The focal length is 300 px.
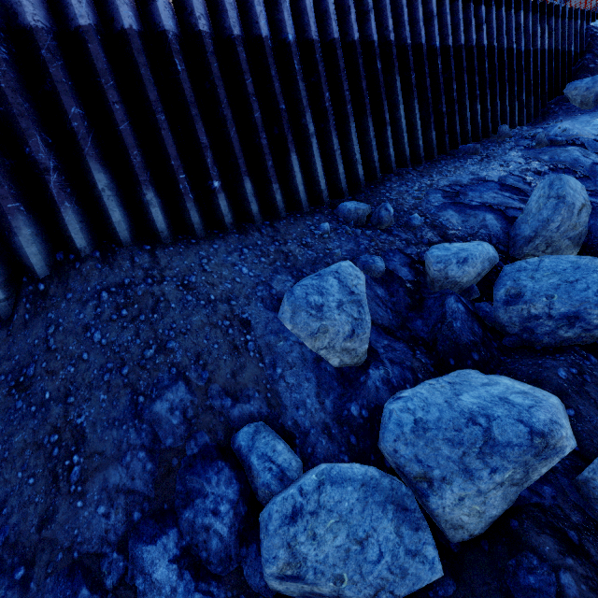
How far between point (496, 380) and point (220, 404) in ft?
8.43

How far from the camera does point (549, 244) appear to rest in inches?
159

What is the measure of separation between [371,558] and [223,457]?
1.46 m

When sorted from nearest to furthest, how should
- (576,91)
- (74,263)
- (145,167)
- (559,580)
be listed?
(559,580) < (74,263) < (145,167) < (576,91)

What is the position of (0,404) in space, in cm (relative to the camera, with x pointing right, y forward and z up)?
(-307, 308, -108)

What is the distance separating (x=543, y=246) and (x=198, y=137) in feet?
16.8

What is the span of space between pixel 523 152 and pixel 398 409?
7366 millimetres

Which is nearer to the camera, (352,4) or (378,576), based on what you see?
(378,576)

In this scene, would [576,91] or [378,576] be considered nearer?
[378,576]

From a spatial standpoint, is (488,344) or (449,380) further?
(488,344)

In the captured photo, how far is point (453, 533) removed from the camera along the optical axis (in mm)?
2172

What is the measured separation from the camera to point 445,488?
2.12 metres

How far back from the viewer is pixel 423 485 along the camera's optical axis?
2172mm

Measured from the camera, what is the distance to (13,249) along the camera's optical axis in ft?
11.9

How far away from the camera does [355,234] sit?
504cm

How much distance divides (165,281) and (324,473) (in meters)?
2.98

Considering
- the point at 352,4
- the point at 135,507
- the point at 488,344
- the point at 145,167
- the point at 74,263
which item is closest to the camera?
the point at 135,507

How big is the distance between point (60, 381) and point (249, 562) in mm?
2573

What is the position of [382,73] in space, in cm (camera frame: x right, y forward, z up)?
(175, 625, 471)

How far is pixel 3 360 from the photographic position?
3.31m

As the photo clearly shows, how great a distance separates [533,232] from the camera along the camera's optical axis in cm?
417

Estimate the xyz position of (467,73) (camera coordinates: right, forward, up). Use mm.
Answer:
(4308, 7637, 5763)

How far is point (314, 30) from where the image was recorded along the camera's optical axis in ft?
17.0
